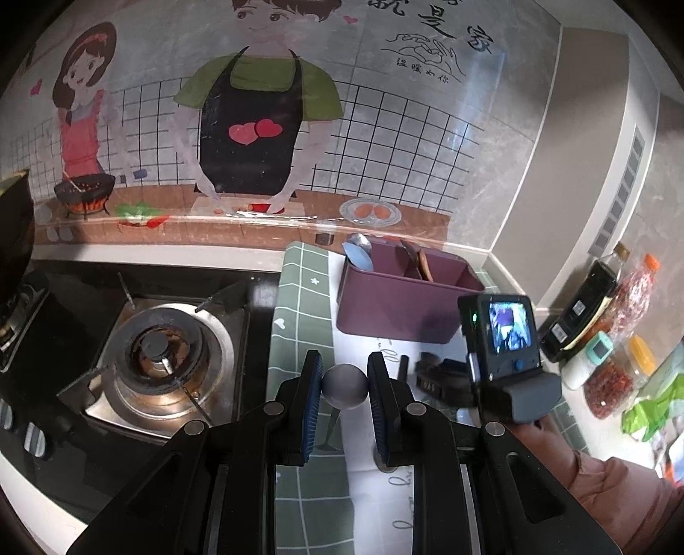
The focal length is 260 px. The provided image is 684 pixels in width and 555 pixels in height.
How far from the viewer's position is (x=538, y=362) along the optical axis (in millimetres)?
190

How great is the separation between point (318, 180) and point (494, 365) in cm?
37.5

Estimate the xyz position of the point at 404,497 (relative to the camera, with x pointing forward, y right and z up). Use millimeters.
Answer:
(196, 61, -209)

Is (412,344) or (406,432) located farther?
(412,344)

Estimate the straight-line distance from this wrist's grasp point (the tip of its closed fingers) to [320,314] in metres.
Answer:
0.242

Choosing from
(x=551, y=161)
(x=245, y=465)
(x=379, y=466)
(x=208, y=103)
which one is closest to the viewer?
(x=245, y=465)

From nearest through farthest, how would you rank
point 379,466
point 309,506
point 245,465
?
point 245,465 → point 309,506 → point 379,466

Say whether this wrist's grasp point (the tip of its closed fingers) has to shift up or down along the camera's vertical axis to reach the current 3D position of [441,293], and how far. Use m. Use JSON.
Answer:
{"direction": "up", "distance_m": 0.029}

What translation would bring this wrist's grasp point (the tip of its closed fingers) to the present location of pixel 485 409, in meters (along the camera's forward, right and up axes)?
(0.040, 0.113, -0.061)

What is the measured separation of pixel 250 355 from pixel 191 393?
0.284 feet

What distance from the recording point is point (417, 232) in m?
0.501

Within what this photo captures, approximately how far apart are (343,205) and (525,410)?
41.0cm

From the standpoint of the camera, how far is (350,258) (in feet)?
0.940

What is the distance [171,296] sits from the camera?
1.036 feet

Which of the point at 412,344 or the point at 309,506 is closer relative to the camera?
the point at 309,506

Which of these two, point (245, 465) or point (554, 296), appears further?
point (554, 296)

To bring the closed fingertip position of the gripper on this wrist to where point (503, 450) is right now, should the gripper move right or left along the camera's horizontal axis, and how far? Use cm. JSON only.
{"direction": "right", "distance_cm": 4.6}

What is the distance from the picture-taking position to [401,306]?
323mm

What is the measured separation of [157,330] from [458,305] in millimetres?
334

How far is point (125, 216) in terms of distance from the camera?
1.224 feet

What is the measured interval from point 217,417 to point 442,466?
23.9 centimetres

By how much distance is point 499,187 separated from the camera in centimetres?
45.1

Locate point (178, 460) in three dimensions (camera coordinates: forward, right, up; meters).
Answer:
(0.053, -0.048, -0.049)

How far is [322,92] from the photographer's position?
0.315m

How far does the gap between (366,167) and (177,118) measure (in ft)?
1.102

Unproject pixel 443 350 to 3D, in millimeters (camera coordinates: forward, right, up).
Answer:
(366, 151, -92)

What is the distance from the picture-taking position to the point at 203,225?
0.418 metres
